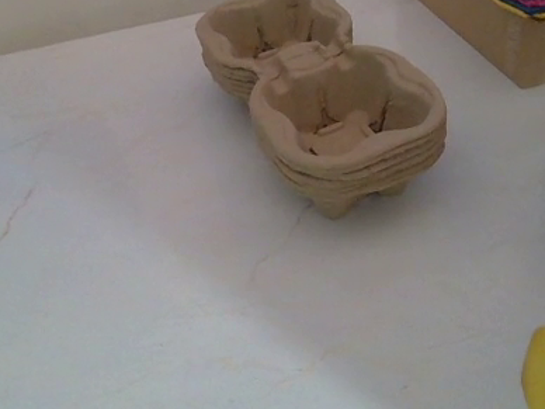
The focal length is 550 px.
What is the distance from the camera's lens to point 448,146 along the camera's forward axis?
1.280ft

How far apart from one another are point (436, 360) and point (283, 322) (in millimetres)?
81

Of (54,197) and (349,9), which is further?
(349,9)

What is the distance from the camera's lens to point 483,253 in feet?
1.081

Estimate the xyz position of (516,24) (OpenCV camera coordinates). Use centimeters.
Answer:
(17.4, -12.8, 39.4)

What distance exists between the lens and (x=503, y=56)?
425 millimetres

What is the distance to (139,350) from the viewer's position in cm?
31.1

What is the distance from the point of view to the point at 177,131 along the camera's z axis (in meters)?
0.435

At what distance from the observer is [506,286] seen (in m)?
0.314

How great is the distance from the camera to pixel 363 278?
327 millimetres

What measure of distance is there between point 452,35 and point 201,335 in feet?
1.114

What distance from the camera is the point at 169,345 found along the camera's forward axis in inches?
12.26

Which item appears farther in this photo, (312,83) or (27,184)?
(27,184)

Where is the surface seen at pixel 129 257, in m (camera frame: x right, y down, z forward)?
(-0.092, 0.034, 0.355)

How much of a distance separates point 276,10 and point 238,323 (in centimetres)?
25.2

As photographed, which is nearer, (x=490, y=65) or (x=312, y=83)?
(x=312, y=83)

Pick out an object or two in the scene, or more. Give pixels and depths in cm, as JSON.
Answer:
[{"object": "stacked spare carriers", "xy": [327, 97], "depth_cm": 36.8}]

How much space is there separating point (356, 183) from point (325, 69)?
0.307ft
